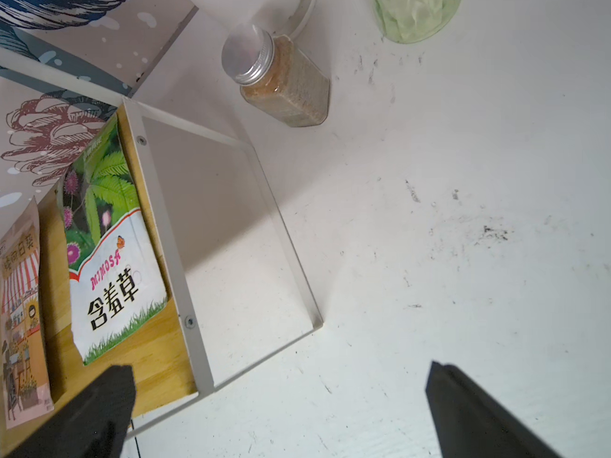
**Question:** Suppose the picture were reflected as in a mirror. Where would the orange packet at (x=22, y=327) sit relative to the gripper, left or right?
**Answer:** Right.

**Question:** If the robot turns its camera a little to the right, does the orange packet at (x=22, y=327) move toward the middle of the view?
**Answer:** No.

